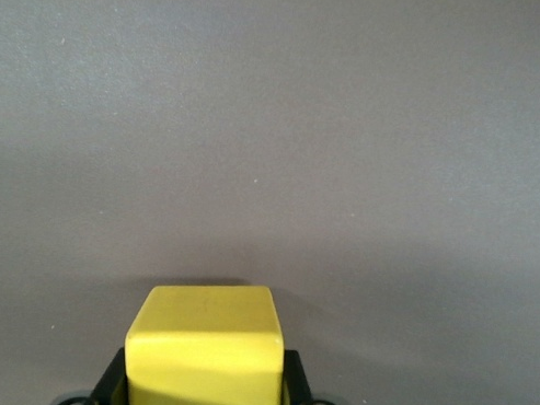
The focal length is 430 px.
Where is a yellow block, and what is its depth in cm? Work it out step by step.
Pixel: (204, 346)
Edges: (129, 379), (280, 379)
Apparent span = 280 - 129 = 151 px
Physical span ≈ 4.9 cm
Distance = focal length × physical span / apparent span = 430 × 4.9 / 151 = 14.0 cm
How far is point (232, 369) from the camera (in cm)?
13.6
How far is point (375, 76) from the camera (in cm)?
18.0
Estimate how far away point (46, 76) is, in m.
0.182
